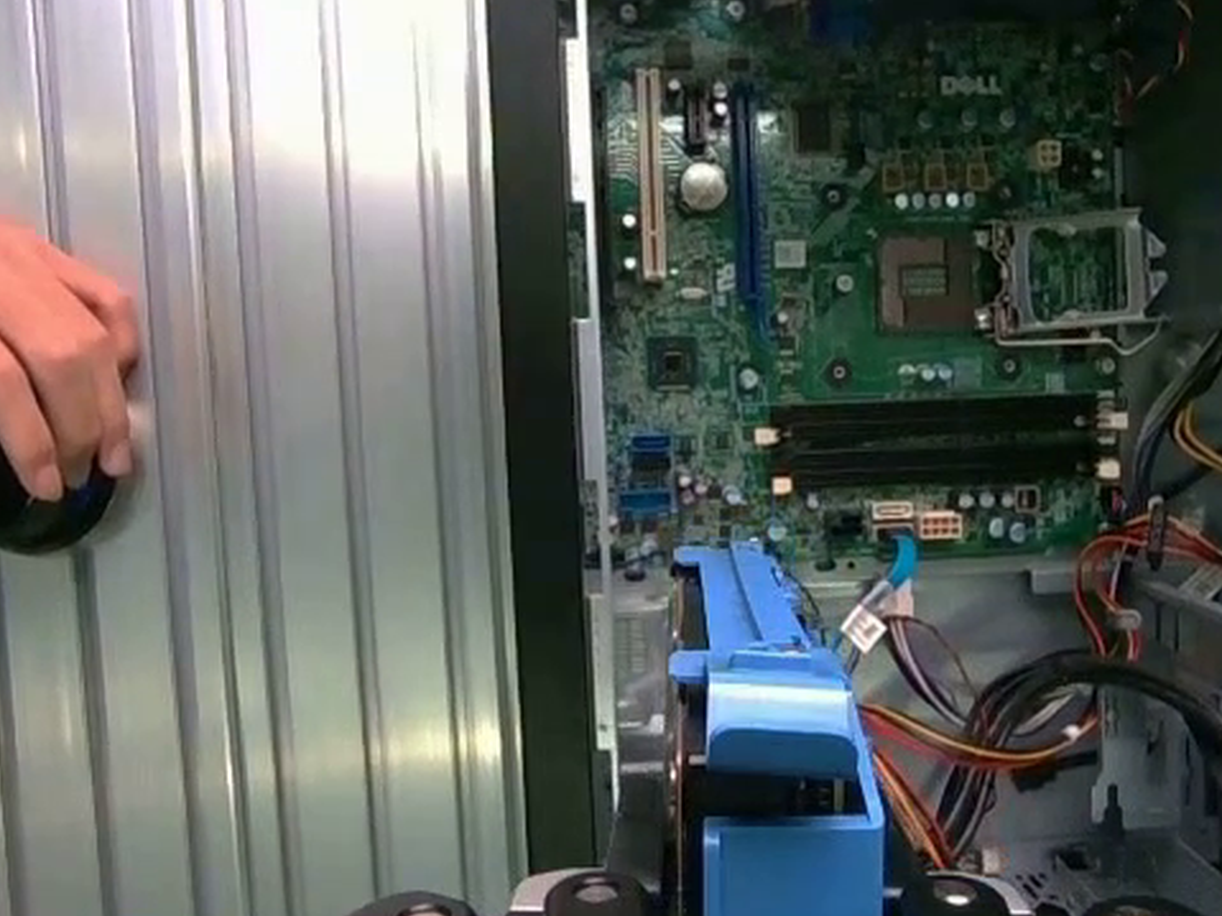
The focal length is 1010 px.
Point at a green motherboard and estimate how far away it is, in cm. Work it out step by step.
Location: (894, 292)
Endpoints: (854, 43), (856, 554)
Size in pixels = √((856 - 854)² + (554 - 43)²) = 511 px
Real size ≈ 21.7 cm
Depth = focal length · real size / size in pixels = 1010 · 21.7 / 511 = 42.9 cm
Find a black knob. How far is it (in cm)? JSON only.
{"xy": [1, 493], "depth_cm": 38.0}
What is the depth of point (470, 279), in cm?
43.8
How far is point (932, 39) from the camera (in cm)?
42.8
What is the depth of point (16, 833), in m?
0.436
